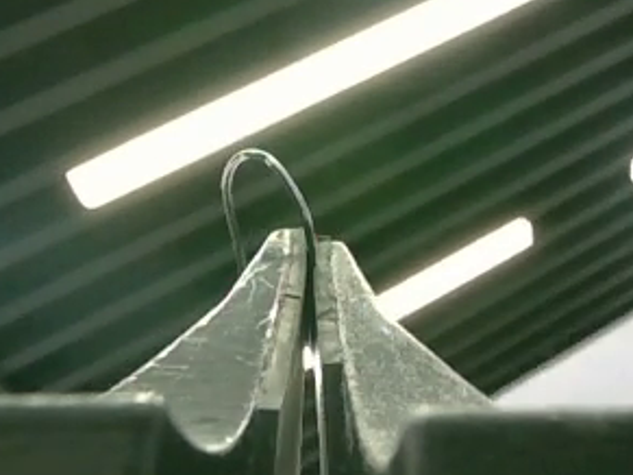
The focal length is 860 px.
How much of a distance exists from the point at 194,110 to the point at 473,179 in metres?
0.87

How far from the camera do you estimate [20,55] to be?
1485mm

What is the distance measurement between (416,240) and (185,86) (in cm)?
87.6

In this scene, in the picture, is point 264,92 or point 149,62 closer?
point 149,62

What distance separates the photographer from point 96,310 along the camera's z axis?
1.92m

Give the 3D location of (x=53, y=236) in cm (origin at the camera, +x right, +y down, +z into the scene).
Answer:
(-53.2, -0.4, 173.4)

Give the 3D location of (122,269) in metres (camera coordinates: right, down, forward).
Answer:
(-0.423, 0.066, 1.886)

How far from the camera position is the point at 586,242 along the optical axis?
272.9 cm

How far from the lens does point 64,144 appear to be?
1642mm

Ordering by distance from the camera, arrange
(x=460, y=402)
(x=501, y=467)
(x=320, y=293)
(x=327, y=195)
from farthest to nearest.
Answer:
1. (x=327, y=195)
2. (x=320, y=293)
3. (x=460, y=402)
4. (x=501, y=467)

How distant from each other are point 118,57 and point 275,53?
1.121 ft

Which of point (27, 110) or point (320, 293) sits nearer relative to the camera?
point (320, 293)

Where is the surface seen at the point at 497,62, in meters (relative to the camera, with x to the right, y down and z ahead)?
(0.442, -0.429, 2.055)

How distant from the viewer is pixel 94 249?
1.81m

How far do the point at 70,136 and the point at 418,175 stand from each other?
35.54 inches

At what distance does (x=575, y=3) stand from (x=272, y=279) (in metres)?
2.14

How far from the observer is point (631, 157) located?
2.56m

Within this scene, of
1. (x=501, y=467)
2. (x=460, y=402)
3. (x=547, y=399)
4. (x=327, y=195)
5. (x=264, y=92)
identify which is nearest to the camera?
(x=501, y=467)

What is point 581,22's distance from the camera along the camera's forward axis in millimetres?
2098

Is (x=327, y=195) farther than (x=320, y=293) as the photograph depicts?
Yes

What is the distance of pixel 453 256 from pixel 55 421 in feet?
7.96

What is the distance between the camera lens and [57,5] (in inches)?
57.07

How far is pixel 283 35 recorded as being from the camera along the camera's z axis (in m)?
1.74
